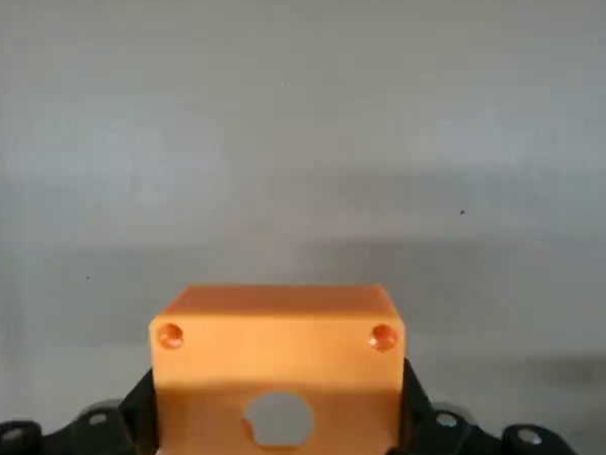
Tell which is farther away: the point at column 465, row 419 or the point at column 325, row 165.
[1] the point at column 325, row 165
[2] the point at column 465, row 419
[1] the point at column 325, row 165
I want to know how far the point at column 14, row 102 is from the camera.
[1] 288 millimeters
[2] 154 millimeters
[1] 288 millimeters
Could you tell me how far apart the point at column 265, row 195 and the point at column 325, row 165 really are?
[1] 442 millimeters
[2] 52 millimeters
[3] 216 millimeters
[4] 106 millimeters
[2] 52 millimeters
